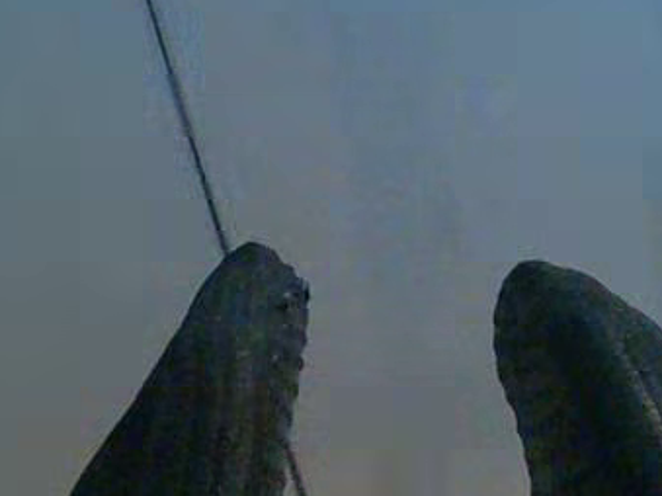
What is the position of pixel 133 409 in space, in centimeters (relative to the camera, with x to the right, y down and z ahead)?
(-1.8, 1.5, 7.2)

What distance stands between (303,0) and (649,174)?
0.114 m

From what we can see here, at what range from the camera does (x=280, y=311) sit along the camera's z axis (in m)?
0.089

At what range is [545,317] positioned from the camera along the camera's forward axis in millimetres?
85

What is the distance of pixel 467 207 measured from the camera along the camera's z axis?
0.795 ft

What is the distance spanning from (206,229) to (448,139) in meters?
0.081

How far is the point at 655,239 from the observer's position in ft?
0.817

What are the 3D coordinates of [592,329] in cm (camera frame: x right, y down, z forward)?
(2.6, 0.8, 7.7)

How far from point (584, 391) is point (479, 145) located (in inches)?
6.33

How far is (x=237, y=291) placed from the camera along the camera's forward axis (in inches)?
3.46

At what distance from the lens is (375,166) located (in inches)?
9.19

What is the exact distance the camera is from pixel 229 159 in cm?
23.4

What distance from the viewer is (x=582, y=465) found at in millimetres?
73

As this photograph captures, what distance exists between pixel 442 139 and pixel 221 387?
0.166 metres

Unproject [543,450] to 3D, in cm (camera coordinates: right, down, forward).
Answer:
(2.2, 2.1, 8.2)

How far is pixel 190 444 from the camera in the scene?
0.222 feet
